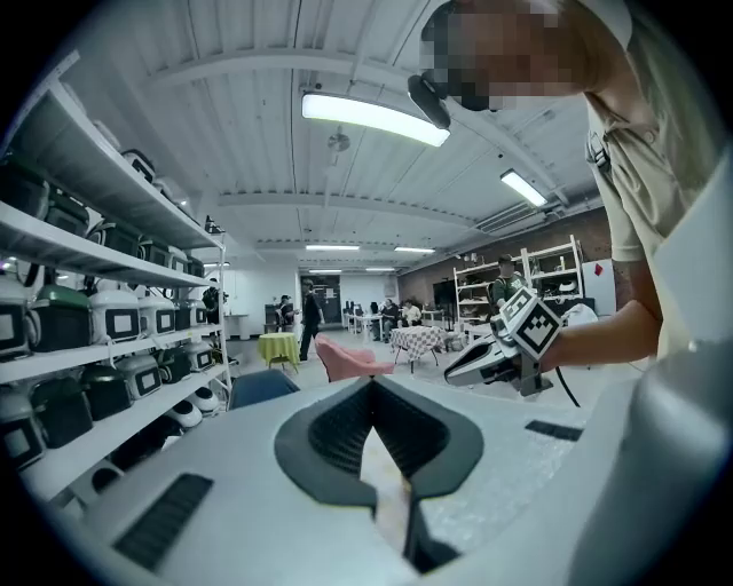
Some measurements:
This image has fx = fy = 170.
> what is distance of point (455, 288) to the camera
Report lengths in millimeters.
about 4848 millimeters
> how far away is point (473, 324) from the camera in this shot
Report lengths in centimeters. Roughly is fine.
about 387 centimeters
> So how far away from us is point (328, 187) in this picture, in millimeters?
about 2073 millimeters
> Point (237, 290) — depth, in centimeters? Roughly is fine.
about 423 centimeters
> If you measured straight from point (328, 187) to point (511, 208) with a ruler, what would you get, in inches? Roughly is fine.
about 134 inches
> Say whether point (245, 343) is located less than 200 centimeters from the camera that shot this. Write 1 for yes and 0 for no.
0
